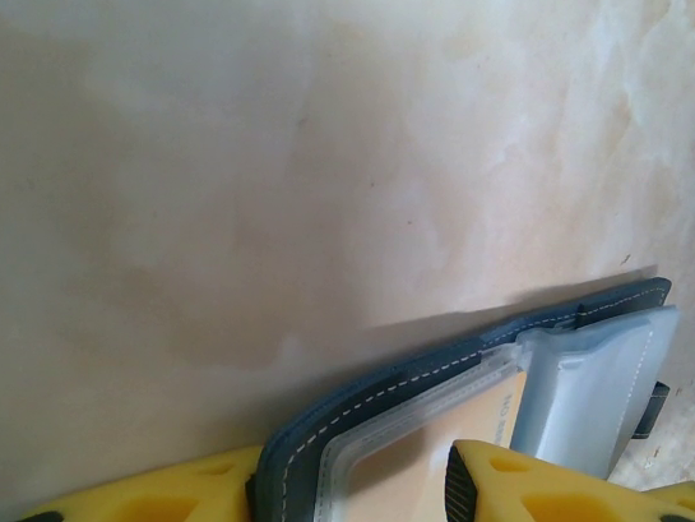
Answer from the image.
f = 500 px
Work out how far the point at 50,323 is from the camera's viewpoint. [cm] 6.1 cm, roughly.
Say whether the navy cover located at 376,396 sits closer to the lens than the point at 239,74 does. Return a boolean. false
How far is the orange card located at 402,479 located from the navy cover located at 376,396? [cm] Straight line: 2.0 cm.
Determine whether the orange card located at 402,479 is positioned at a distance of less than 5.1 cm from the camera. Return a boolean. false
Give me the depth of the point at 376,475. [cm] Looks like 8.9 cm.
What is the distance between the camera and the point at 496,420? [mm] Roughly 114 mm from the viewpoint.
